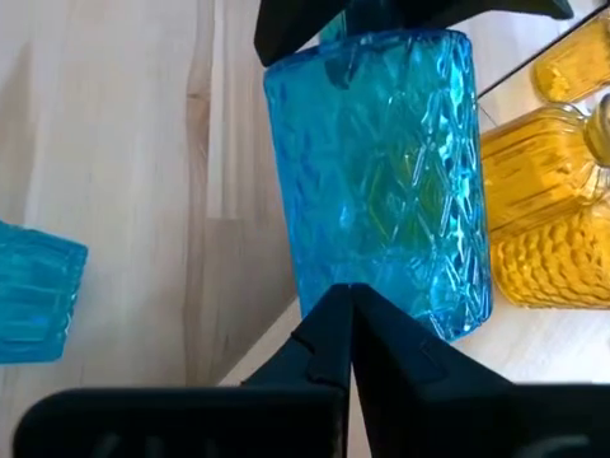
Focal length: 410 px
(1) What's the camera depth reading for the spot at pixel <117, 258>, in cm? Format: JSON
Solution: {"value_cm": 23.0}
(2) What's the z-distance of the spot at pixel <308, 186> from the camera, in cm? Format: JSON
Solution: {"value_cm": 12.4}
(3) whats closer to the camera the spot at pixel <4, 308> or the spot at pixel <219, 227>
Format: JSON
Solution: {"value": "spot at pixel <4, 308>"}
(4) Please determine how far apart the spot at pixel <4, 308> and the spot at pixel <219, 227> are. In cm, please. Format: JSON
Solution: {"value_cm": 11.6}
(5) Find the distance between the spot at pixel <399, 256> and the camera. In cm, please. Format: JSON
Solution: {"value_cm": 11.9}
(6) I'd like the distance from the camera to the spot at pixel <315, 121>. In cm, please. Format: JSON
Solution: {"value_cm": 11.9}
